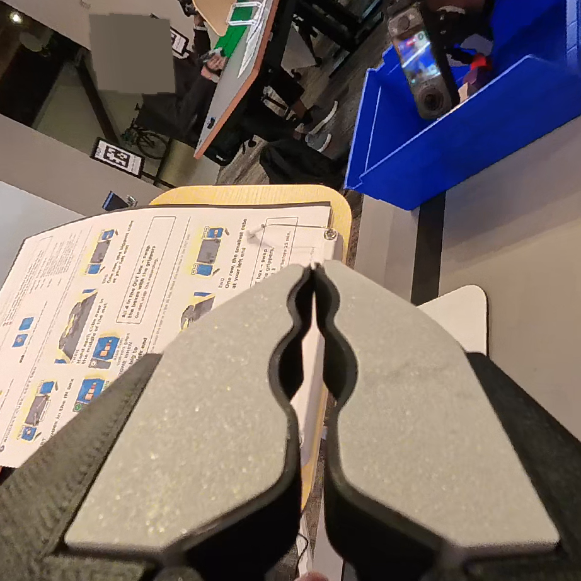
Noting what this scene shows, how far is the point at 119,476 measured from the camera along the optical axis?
71 millimetres

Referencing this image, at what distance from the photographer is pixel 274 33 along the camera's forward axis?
2.630m

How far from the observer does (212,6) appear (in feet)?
8.644

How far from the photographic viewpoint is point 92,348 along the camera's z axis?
0.500 metres

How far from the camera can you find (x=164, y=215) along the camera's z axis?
55.8 cm

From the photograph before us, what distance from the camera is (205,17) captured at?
2.585 meters

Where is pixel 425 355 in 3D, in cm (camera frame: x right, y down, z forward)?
(2.5, 1.2, 9.2)

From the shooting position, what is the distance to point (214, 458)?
74 mm

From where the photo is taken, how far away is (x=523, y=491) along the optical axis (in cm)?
6.7

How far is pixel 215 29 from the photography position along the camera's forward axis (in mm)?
2639
